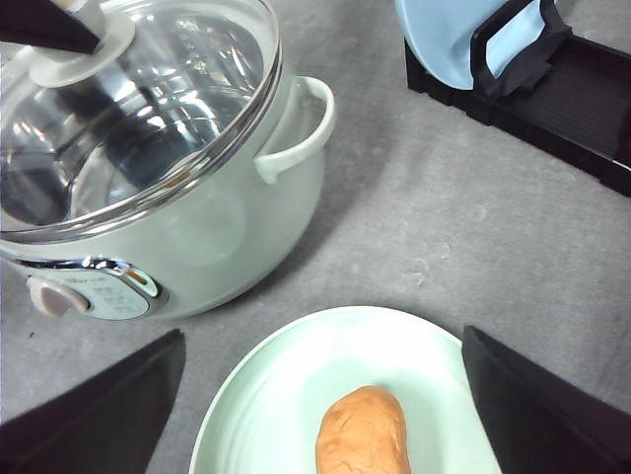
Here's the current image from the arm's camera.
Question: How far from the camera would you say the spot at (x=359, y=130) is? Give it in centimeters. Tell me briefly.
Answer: Measured from the camera, the spot at (x=359, y=130) is 42.5 cm away.

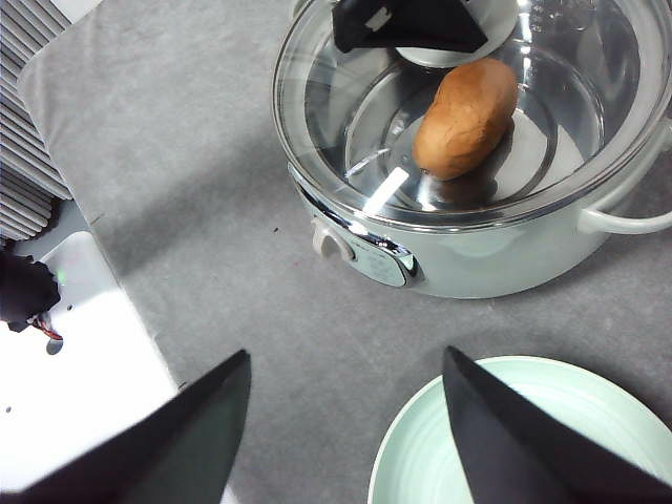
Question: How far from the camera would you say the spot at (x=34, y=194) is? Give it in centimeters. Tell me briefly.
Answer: Measured from the camera, the spot at (x=34, y=194) is 148.0 cm away.

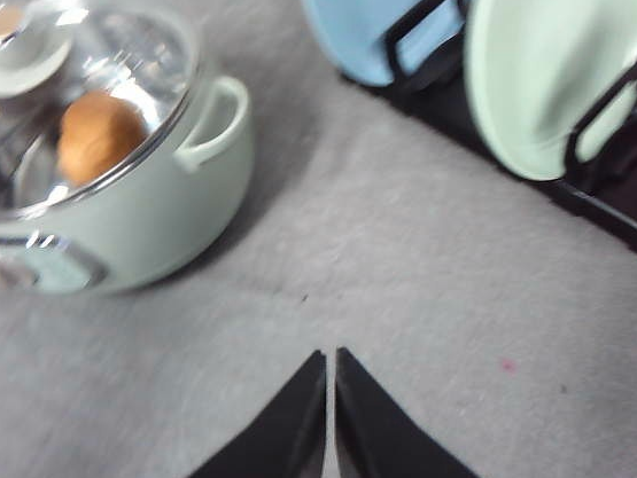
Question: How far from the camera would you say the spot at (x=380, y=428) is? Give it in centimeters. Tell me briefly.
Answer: Measured from the camera, the spot at (x=380, y=428) is 8.7 cm away.

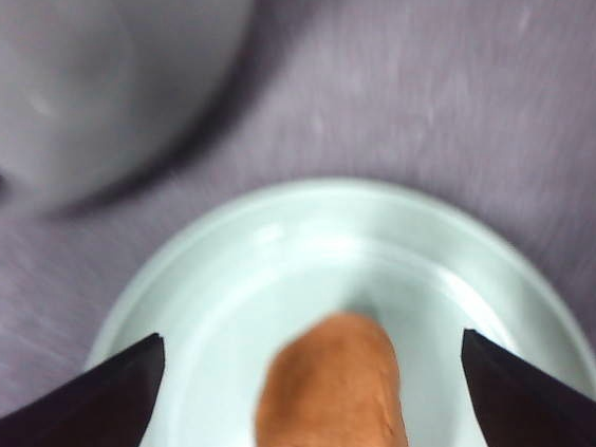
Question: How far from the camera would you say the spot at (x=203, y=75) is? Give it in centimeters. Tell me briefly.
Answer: Measured from the camera, the spot at (x=203, y=75) is 21.4 cm away.

